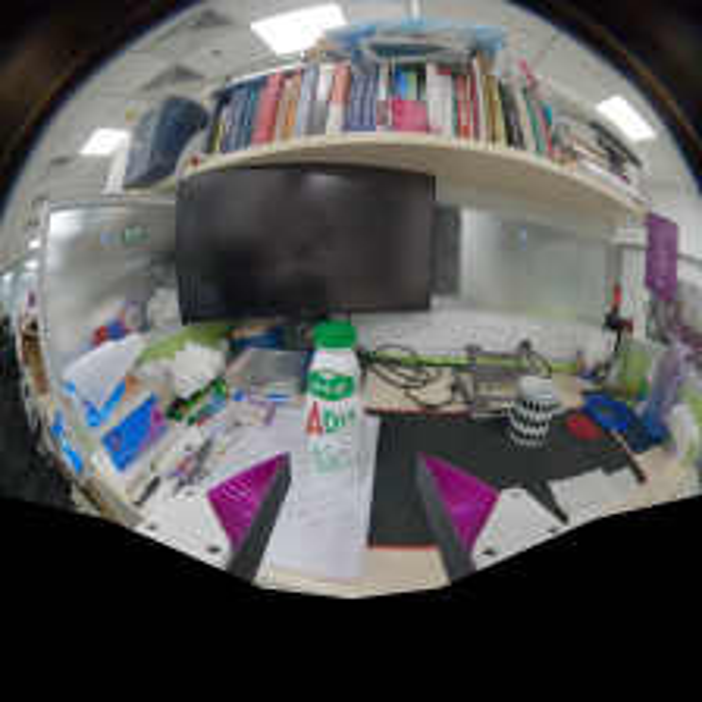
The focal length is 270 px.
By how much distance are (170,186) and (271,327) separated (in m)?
0.446

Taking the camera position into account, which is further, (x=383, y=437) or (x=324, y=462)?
(x=383, y=437)

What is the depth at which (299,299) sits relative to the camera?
0.552m

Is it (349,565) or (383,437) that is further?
(383,437)

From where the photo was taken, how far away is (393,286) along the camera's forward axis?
579mm

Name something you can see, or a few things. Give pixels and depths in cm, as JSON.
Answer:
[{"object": "big dark monitor", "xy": [305, 242], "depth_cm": 51.1}, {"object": "blue box", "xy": [133, 434], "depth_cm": 29.5}, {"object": "plastic bottle", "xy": [333, 402], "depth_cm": 26.8}, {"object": "shelf", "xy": [377, 142], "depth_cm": 34.1}, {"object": "cup", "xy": [534, 408], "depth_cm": 35.2}, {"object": "desk", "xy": [408, 568], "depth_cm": 20.0}]

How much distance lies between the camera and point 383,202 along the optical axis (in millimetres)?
506

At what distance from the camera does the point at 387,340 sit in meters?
0.701

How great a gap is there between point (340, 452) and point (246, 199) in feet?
1.586

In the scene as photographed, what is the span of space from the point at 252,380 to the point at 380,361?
12.53 inches

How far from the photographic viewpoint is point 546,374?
609mm

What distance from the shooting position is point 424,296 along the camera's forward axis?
0.601 metres

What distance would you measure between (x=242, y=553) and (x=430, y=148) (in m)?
0.506

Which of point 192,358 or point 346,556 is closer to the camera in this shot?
point 346,556

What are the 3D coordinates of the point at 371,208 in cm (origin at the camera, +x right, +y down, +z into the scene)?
(3.8, -28.8, 50.7)

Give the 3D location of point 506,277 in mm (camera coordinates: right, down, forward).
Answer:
(403, -190, 622)

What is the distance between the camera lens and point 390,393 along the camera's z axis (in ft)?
1.867

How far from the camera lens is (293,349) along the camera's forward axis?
66.7cm
